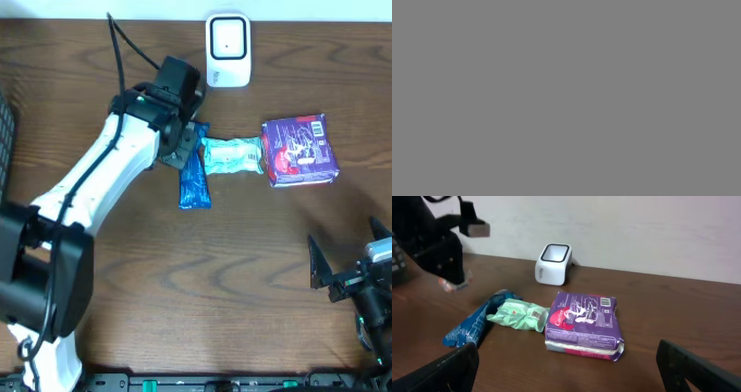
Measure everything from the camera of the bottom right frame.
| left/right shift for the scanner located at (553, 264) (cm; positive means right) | -3.5 |
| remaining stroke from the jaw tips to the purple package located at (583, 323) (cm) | 16.4 |
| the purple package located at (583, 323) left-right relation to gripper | right |
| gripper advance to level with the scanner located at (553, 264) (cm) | 39.5 |
